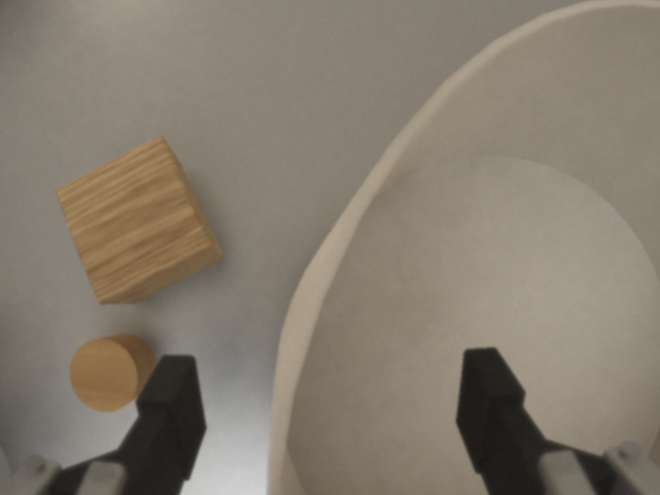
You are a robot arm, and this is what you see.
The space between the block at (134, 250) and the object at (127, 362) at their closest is 1.1 cm.
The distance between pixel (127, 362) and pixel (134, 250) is 3.6 cm.
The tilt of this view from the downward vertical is 9°.
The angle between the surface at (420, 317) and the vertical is 90°.
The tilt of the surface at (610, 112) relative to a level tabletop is 89°.
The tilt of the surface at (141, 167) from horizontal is 0°.
